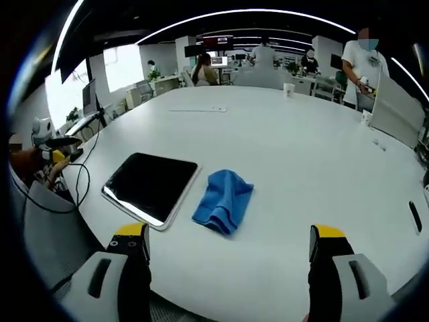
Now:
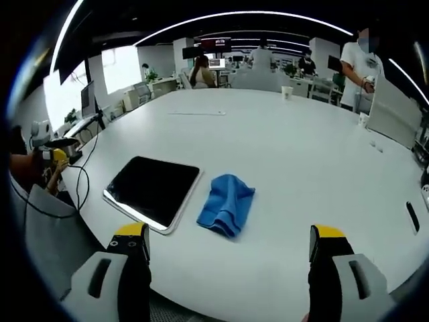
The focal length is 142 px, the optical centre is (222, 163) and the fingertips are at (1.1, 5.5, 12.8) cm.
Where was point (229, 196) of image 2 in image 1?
[225, 192]
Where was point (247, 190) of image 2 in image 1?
[245, 186]
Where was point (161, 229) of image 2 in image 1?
[156, 224]
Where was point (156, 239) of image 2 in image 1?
[153, 236]
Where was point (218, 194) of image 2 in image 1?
[215, 190]
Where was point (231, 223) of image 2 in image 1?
[227, 219]
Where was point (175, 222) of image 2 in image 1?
[170, 218]
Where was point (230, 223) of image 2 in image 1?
[225, 220]
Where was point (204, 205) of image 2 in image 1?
[201, 201]
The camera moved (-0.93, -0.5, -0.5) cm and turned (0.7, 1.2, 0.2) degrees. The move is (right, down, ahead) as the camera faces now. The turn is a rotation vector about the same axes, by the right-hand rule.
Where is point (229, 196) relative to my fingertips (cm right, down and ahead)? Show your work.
Match in image 1: (225, 192)
Lens distortion: small
With the camera's turn undone = (225, 192) rotated by (-0.7, -1.2, -0.2) degrees = (222, 194)
Shift in x = 222 - 229 = -7 px, too small to triangulate
Depth by eye: about 22.1 cm
Right of the camera: about 1.1 cm
Down from the camera: about 5.3 cm
From the fingertips = (right, down, depth) - fingertips = (1.1, 5.3, 22.1) - (1.1, 5.5, 12.8) = (0.0, -0.2, 9.3) cm
Would the fingertips close on that exact spot? no
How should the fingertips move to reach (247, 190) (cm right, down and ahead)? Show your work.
Match in image 1: (245, 186)
Lens distortion: small
With the camera's turn undone = (245, 186) rotated by (-0.7, -1.2, -0.2) degrees = (242, 188)
Shift in x = 242 - 247 = -5 px, too small to triangulate
Depth by eye: about 24.4 cm
Right of the camera: about 4.4 cm
Down from the camera: about 4.8 cm
From the fingertips = (right, down, depth) - fingertips = (4.4, 4.8, 24.4) - (1.1, 5.5, 12.8) = (3.3, -0.7, 11.6) cm
Would the fingertips close on that exact spot? no
